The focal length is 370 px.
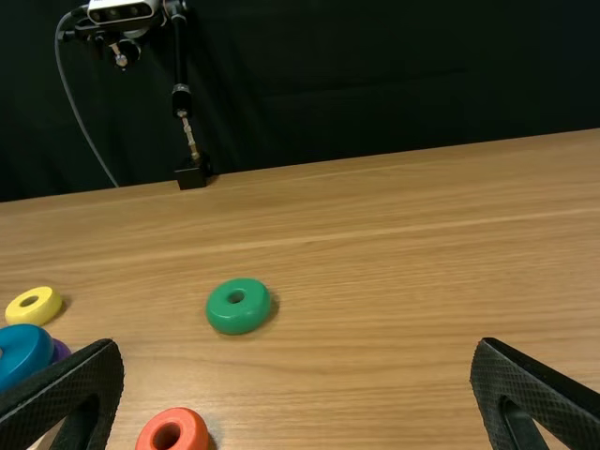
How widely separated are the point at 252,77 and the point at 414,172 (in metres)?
0.337

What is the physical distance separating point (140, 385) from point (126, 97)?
57.3cm

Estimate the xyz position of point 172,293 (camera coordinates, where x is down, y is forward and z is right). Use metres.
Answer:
(0.069, 0.372, -0.125)

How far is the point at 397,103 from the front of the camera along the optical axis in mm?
655

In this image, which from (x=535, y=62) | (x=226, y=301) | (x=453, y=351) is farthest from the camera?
(x=535, y=62)

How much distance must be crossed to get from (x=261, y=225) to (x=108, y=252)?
0.200 metres

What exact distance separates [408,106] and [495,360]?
0.644m

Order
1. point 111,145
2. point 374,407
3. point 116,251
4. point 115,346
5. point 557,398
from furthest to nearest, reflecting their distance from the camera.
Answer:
point 111,145
point 116,251
point 374,407
point 115,346
point 557,398

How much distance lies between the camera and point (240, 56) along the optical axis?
0.636 meters

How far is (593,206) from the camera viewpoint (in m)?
0.389

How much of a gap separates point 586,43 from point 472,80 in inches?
6.86

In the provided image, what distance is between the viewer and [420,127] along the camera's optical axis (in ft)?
2.211

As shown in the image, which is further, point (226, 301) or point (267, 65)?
point (267, 65)

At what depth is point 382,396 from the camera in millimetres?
243

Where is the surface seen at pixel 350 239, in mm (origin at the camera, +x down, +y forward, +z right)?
(14, 407, 62)

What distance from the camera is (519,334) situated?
267 mm

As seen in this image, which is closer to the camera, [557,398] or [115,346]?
[557,398]

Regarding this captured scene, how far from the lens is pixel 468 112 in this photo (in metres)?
0.653

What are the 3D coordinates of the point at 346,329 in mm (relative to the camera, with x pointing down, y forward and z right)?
(84, 297, 43)

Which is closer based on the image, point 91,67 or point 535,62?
point 535,62

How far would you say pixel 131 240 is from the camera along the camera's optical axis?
0.483 m

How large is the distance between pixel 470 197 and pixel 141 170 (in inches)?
24.44

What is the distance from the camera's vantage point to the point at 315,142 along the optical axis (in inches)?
27.76
